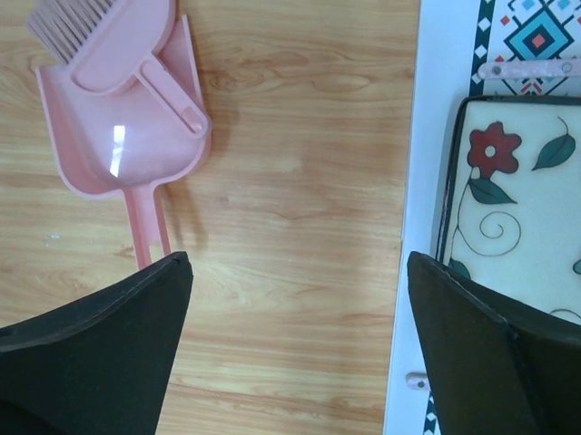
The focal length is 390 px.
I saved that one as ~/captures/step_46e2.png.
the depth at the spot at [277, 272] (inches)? 13.6 inches
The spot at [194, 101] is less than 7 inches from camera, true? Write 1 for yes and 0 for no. 0
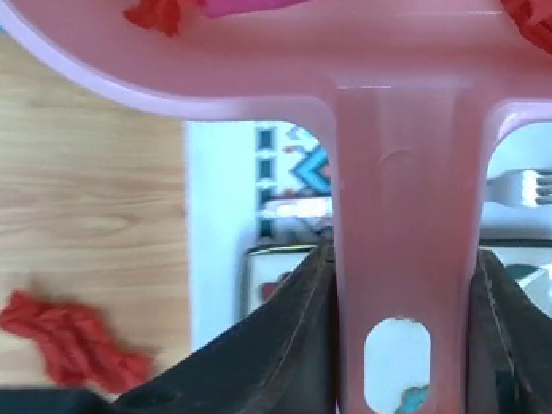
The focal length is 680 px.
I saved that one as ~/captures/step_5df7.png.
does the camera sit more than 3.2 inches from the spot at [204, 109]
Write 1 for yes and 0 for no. 1
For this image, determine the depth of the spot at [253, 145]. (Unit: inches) 16.3 inches
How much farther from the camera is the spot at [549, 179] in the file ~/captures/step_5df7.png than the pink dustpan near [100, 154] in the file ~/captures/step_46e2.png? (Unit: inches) 3.1 inches
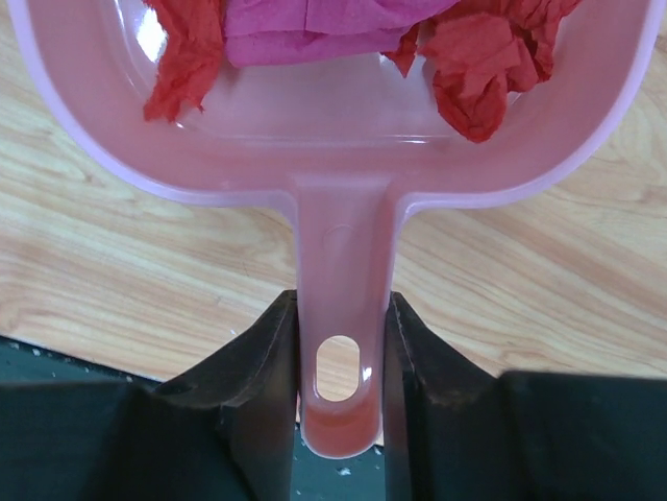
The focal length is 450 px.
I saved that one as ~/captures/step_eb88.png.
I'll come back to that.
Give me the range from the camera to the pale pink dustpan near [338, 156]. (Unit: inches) 5.5 inches
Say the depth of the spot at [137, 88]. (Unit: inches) 5.1 inches
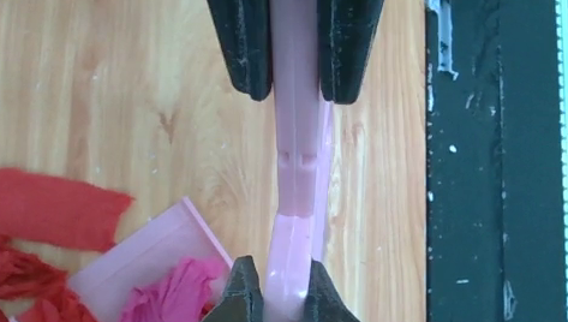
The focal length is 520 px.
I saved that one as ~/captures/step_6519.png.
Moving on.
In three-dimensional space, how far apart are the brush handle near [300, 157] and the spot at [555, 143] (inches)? 15.7 inches
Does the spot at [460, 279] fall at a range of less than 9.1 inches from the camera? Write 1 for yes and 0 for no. 0
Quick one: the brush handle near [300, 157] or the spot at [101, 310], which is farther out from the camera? The spot at [101, 310]
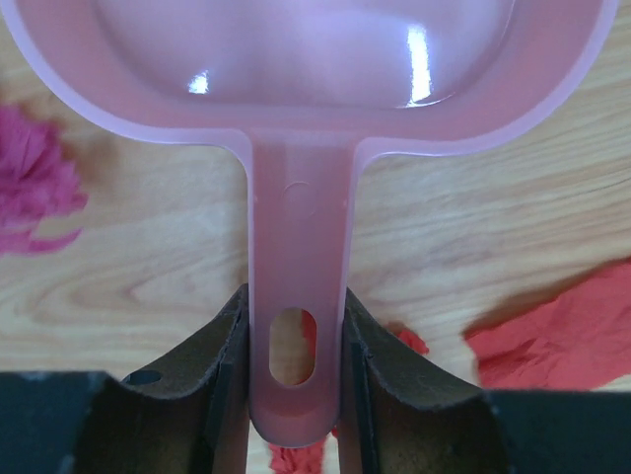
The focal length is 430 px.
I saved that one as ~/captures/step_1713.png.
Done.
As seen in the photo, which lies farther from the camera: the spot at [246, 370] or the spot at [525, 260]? The spot at [525, 260]
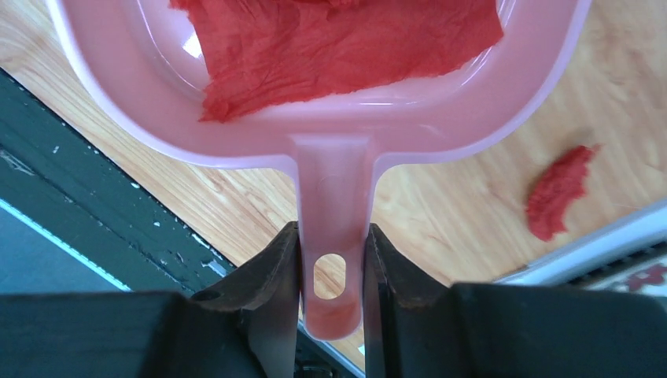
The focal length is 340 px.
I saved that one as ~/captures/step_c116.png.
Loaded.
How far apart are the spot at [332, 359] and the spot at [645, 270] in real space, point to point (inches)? 13.0 inches
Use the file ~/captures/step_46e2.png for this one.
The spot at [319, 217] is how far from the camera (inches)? 13.0 inches
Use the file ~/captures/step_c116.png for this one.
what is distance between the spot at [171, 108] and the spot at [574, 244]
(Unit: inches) 13.9 inches
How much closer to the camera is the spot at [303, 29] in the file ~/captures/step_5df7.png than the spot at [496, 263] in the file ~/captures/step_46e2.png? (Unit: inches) 6.9 inches
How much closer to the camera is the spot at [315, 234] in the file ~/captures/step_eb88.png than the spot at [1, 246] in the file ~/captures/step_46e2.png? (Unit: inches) 10.9 inches
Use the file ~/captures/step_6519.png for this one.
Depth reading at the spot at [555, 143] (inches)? 17.0 inches
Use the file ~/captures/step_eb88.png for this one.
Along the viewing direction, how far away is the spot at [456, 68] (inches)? 4.5 inches
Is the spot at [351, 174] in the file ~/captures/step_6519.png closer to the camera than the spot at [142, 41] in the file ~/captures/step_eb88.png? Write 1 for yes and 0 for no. 0
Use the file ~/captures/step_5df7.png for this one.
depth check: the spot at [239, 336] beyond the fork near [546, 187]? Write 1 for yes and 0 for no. 0
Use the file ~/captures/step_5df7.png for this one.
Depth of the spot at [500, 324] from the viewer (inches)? 3.6 inches
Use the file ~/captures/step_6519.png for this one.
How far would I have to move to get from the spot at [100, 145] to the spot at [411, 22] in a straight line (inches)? 10.5 inches
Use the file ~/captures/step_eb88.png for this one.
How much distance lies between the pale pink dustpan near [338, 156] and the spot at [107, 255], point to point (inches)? 3.7 inches
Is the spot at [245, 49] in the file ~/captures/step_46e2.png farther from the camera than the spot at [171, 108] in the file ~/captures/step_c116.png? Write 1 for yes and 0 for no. 1
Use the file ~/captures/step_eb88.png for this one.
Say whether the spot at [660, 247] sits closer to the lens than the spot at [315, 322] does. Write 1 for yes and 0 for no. 0
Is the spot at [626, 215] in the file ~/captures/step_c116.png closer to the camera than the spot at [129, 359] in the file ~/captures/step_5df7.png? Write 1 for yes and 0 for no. 1
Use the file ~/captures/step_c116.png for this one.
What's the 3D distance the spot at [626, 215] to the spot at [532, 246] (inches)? 3.1 inches
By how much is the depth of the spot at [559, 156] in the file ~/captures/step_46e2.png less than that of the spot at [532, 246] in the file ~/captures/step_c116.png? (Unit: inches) 1.7 inches
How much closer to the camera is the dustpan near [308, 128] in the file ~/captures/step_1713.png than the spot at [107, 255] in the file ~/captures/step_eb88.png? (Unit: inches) 1.9 inches
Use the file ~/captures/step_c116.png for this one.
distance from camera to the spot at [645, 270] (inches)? 11.8 inches
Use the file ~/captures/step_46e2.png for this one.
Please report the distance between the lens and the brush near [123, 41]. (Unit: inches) 12.5 inches
